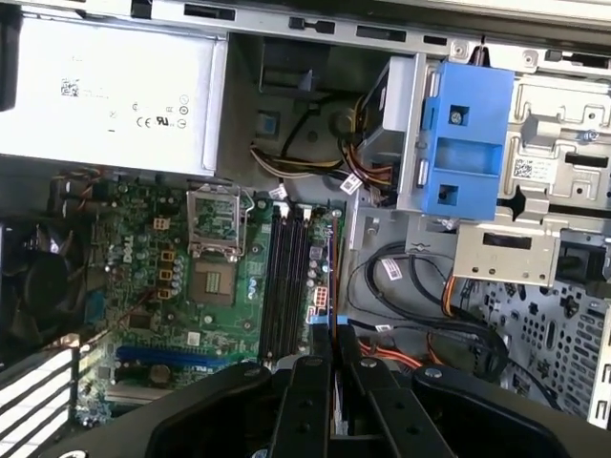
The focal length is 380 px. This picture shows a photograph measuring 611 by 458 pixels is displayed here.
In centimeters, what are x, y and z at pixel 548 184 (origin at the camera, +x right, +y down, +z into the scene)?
(13.9, -2.8, 21.5)

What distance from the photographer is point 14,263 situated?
22.9cm

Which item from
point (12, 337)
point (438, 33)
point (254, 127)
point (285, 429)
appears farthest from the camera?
point (254, 127)

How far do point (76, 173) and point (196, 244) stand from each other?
0.114 meters

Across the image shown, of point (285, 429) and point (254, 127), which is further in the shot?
point (254, 127)

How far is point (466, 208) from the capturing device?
20.6 cm

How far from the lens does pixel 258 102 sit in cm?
35.9

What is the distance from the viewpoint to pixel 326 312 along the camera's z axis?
357mm

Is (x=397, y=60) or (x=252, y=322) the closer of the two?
(x=397, y=60)

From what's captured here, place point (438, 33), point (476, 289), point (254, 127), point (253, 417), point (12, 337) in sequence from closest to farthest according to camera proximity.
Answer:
point (253, 417) < point (438, 33) < point (12, 337) < point (254, 127) < point (476, 289)

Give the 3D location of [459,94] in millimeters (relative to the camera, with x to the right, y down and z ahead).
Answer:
(82, -75, 201)

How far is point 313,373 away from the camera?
0.111 m

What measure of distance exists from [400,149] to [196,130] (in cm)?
14.1

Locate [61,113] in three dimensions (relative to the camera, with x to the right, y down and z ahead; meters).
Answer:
(-0.138, -0.068, 0.210)

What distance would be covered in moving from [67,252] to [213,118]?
16.6cm

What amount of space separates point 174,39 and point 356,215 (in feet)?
0.711

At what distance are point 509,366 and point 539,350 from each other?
39 millimetres

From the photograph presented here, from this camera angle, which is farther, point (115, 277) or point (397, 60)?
point (115, 277)

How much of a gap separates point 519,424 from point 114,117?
0.229 m

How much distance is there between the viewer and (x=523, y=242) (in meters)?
0.217

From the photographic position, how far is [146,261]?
1.179 ft

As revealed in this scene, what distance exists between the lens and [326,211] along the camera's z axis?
356 millimetres

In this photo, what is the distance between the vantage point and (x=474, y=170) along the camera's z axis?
21.0 centimetres
